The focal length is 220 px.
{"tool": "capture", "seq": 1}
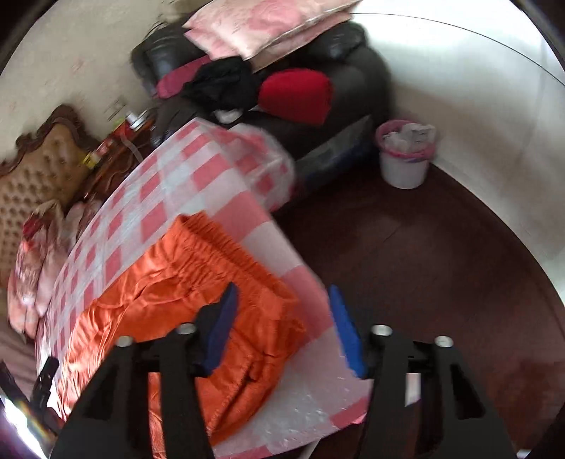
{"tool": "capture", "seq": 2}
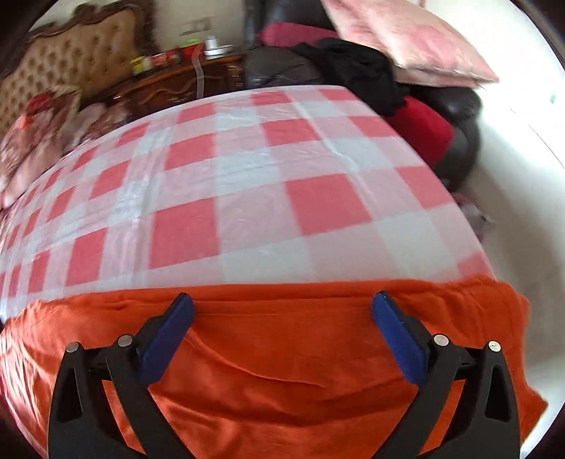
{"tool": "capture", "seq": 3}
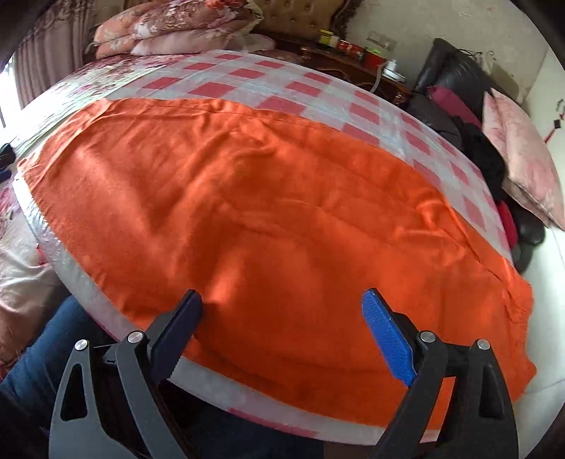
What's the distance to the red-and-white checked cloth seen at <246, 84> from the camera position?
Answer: 29.7 cm
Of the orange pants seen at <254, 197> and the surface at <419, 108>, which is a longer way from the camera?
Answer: the surface at <419, 108>
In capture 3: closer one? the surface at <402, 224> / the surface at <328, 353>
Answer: the surface at <328, 353>
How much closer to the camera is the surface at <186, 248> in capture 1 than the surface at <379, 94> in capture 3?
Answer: 65.7 cm
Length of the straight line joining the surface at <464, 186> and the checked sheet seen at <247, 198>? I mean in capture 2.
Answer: 100.1 cm
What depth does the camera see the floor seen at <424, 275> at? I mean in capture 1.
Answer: 63.6 cm
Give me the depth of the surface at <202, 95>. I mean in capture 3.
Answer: 25.4 cm
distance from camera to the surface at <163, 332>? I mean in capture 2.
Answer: 7.5 cm
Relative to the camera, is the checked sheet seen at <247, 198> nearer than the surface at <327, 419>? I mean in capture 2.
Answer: no
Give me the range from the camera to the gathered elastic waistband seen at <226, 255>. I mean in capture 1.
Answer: 16.5 cm
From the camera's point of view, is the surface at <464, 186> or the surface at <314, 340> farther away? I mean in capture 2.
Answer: the surface at <464, 186>
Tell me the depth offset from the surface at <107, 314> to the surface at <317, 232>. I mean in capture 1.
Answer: 66.3 cm
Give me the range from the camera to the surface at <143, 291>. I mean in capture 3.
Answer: 11.5 cm
